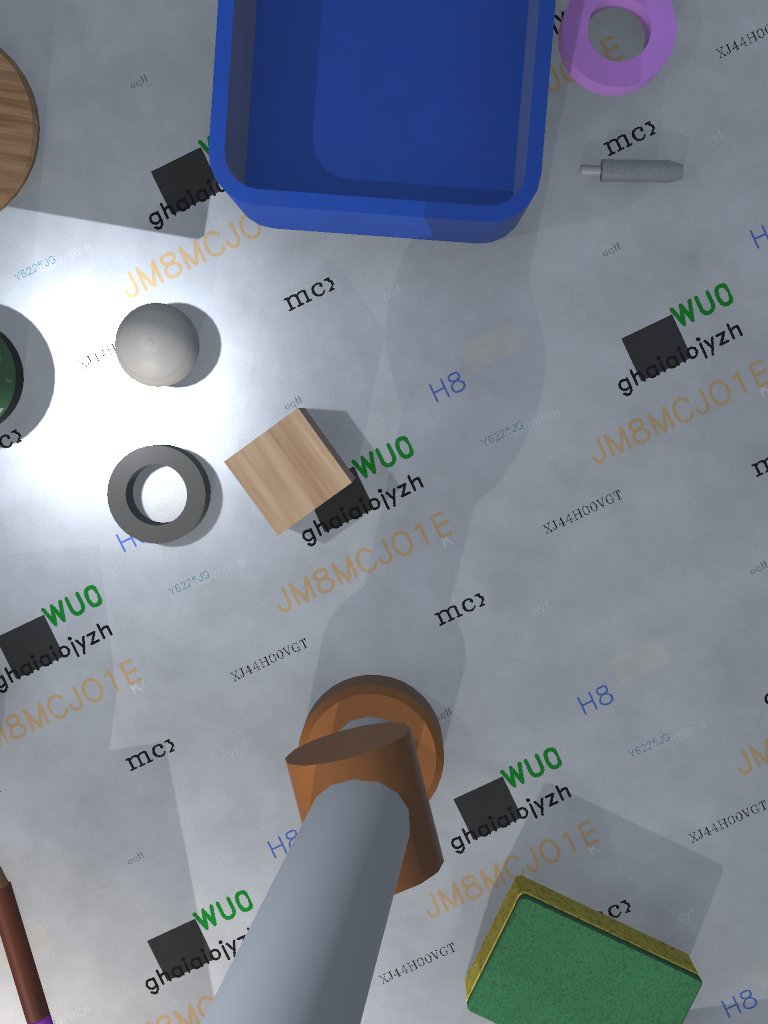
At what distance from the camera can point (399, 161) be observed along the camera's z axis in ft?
2.33

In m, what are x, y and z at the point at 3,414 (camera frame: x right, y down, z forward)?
(-0.199, -0.051, 0.715)

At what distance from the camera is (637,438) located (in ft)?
2.37

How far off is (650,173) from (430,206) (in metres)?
0.14

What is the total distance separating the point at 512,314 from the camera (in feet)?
2.36

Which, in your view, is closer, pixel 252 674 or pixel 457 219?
pixel 457 219

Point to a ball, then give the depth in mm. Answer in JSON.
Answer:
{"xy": [157, 344], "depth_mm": 681}

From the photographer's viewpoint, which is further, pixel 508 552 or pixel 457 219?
pixel 508 552

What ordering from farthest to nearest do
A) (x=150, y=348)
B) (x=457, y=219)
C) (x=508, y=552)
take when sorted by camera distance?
1. (x=508, y=552)
2. (x=150, y=348)
3. (x=457, y=219)

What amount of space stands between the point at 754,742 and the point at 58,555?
1.265ft

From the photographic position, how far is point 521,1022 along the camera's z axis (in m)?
0.71

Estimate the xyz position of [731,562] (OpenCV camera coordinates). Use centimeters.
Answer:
(18.4, 2.7, 72.6)

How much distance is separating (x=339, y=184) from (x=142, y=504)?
198mm

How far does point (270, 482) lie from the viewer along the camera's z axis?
0.68 meters

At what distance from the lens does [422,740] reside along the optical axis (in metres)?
0.70

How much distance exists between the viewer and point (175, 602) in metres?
0.73

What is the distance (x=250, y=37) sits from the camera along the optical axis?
2.271ft

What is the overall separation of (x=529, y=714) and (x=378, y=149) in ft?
1.01
